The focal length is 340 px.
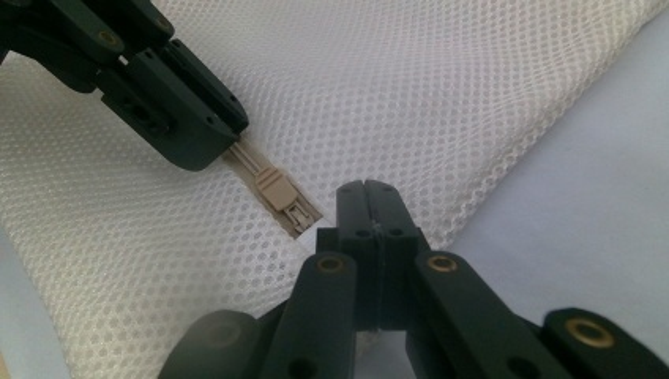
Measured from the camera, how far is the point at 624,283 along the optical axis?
108 mm

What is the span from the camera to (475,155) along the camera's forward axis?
0.107 metres

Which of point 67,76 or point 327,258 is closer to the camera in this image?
point 327,258

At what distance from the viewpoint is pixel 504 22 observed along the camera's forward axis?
16.2 cm

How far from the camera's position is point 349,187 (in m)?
0.097

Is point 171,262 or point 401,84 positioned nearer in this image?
point 171,262

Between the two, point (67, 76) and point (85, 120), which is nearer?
point (67, 76)

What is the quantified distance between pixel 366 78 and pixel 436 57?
1.26 inches

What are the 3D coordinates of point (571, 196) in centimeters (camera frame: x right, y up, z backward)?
(8.6, -0.3, -12.3)

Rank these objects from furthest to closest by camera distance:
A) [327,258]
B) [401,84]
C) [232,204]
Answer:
1. [401,84]
2. [232,204]
3. [327,258]

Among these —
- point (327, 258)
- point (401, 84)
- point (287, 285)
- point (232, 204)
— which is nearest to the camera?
point (327, 258)

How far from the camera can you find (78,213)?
11.6cm

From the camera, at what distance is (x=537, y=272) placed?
11.3cm

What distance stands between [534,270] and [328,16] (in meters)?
0.158

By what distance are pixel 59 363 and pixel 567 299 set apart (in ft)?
0.564

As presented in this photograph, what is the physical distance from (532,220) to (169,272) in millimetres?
119

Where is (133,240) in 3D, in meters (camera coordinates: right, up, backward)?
(-0.060, -0.016, -0.103)

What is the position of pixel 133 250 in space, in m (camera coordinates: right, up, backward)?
(-0.059, -0.018, -0.100)

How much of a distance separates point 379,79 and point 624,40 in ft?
0.357

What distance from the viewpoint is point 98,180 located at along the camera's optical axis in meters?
0.129

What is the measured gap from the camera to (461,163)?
105mm

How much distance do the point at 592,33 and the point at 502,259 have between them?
0.111 m

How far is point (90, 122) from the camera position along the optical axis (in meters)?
0.149
